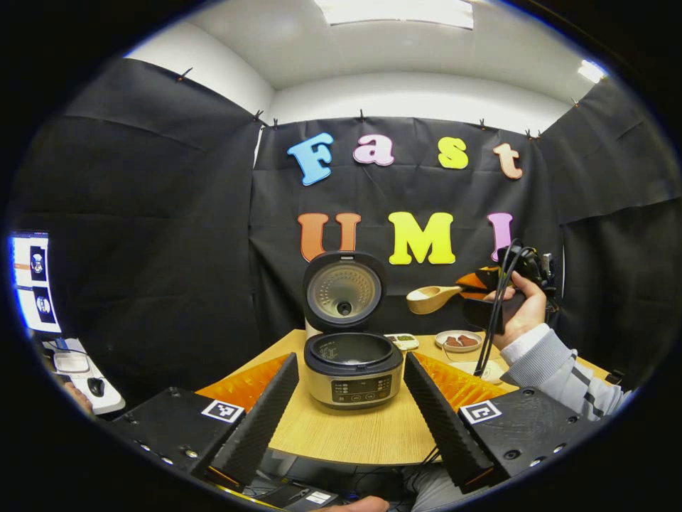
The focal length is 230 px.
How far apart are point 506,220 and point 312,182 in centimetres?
105.8

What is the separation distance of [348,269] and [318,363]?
0.889ft

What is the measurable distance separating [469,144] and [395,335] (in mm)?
1265

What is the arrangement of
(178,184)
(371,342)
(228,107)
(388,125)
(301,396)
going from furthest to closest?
(388,125), (228,107), (178,184), (371,342), (301,396)

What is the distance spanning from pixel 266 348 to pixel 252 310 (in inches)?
9.73

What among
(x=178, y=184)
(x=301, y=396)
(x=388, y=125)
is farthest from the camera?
(x=388, y=125)

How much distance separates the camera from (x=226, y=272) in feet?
3.219

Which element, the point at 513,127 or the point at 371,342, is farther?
the point at 513,127

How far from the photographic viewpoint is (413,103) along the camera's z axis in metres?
1.149

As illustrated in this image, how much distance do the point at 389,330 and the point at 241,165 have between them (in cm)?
123.3

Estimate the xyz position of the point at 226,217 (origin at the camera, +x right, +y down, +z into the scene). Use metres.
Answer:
(-0.558, -0.212, 0.985)

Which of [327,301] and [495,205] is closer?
[327,301]

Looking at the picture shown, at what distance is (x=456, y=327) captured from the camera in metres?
0.987

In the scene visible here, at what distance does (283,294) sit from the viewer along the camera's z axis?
1.102 meters

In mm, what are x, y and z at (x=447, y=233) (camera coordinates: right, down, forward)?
(532, -130, 1039)

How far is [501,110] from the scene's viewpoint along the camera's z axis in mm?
1014

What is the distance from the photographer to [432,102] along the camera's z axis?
113.3 cm

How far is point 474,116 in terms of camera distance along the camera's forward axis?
3.468 feet

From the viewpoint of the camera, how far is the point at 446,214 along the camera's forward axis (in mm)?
1046

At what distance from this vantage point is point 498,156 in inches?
38.38

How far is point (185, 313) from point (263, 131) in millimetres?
1238

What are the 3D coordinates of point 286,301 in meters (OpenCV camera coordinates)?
(-0.276, 0.260, 1.099)
